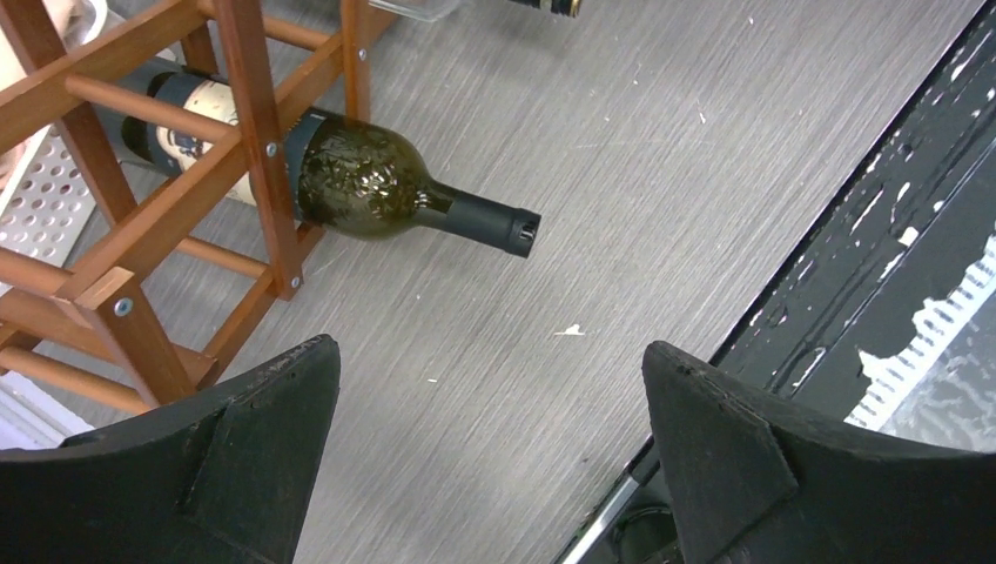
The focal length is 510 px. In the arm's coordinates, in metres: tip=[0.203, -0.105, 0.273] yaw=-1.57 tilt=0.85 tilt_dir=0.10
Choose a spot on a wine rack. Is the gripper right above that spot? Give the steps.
Wine rack: pixel (78, 306)
Where the gripper would land: (529, 298)
Offset right in the picture ≈ -0.156 m
Offset up in the picture ≈ 0.009 m
Picture right, in the arm's axes = (cos(yaw), sin(yaw)) = (cos(-1.57), sin(-1.57)) = (0.001, -1.000)
Picture up, in the arm's axes = (-sin(yaw), cos(yaw)) = (1.000, 0.001)
Move = offset right · picture right + offset up · picture up = -0.156 · (0.001, -1.000) + 0.009 · (1.000, 0.001) = (0.009, 0.156) m
New position = tip + move = (0.203, -0.105) + (0.009, 0.156) = (0.212, 0.051) m
Length of the move = √(0.009² + 0.156²) = 0.156 m
Lined up (within 0.02 m)? 0.156 ≥ 0.02, so no
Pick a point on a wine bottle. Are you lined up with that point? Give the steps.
Wine bottle: pixel (368, 193)
Where the gripper would land: (529, 298)
Offset right in the picture ≈ -0.091 m
Offset up in the picture ≈ 0.068 m
Picture right, in the arm's axes = (cos(yaw), sin(yaw)) = (cos(-1.57), sin(-1.57)) = (0.001, -1.000)
Picture up, in the arm's axes = (-sin(yaw), cos(yaw)) = (1.000, 0.001)
Move = offset right · picture right + offset up · picture up = -0.091 · (0.001, -1.000) + 0.068 · (1.000, 0.001) = (0.068, 0.091) m
New position = tip + move = (0.203, -0.105) + (0.068, 0.091) = (0.271, -0.014) m
Length of the move = √(0.068² + 0.091²) = 0.114 m
Lined up (within 0.02 m)? 0.114 ≥ 0.02, so no
